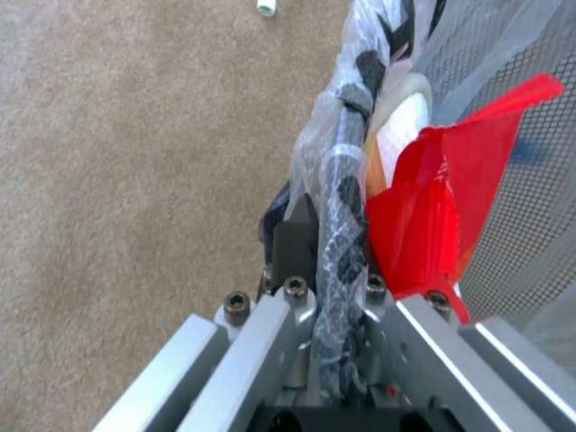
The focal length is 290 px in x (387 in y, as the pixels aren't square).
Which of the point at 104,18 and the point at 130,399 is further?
the point at 104,18

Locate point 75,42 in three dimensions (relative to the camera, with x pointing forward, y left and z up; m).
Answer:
(0.477, 0.348, 0.216)

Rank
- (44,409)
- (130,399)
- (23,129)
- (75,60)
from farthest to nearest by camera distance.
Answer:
(75,60) → (23,129) → (44,409) → (130,399)

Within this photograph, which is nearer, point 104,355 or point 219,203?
point 104,355

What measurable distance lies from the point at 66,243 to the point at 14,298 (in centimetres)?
7.3

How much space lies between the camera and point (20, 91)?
43.9 cm

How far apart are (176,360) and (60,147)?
47.4cm

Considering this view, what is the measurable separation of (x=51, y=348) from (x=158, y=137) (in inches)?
9.85

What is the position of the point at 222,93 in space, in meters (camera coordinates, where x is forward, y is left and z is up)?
(0.485, 0.106, 0.154)

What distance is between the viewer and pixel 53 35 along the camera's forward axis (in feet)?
1.554

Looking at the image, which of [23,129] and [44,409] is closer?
[44,409]

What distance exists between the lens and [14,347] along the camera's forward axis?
35.2 cm

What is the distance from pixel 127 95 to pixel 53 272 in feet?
0.730

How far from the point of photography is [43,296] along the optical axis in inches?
14.55

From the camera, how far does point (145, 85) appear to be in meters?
0.471

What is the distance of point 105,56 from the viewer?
477mm

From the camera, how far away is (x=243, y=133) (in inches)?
18.55

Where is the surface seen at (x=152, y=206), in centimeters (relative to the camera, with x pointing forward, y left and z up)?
(42.0, 19.3, 1.2)

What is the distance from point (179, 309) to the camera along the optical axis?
392mm

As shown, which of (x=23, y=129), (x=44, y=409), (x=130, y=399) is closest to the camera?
(x=130, y=399)

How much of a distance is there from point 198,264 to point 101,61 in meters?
0.307

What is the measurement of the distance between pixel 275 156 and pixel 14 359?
38.7cm

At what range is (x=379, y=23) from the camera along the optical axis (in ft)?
0.393
